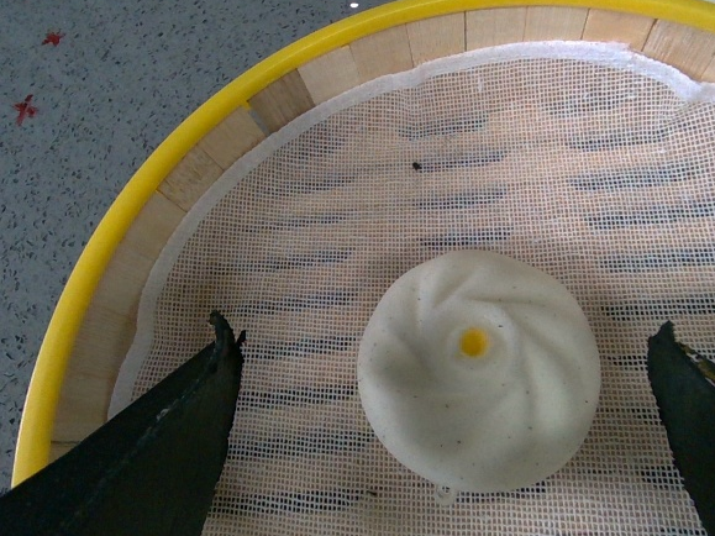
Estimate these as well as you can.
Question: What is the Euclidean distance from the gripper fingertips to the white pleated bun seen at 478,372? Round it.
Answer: around 1 cm

